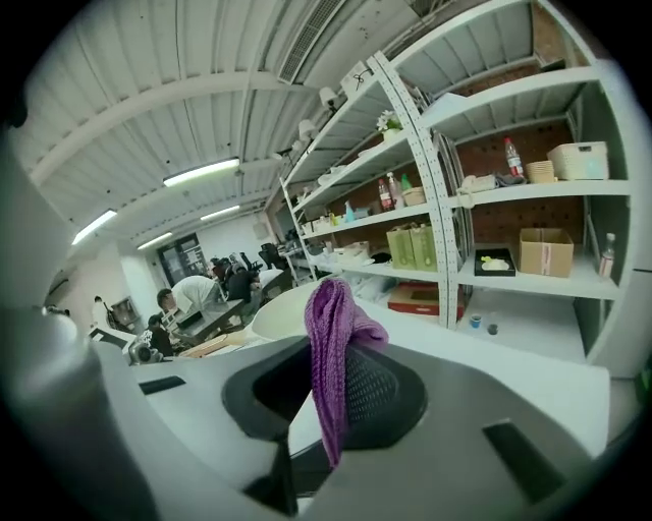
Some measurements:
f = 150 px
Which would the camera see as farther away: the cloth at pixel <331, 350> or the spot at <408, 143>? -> Between the cloth at pixel <331, 350> and the spot at <408, 143>, the one lying at greater depth is the spot at <408, 143>.
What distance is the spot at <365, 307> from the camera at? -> The spot at <365, 307> sits 0.47 m from the camera.
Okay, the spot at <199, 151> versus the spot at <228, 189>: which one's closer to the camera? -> The spot at <199, 151> and the spot at <228, 189> differ in depth, and the closer of them is the spot at <199, 151>.
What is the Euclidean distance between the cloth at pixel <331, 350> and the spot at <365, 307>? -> Taking depth into account, the cloth at pixel <331, 350> and the spot at <365, 307> are 0.41 m apart.
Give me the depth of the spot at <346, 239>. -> In camera coordinates, the spot at <346, 239> has a depth of 2.48 m.
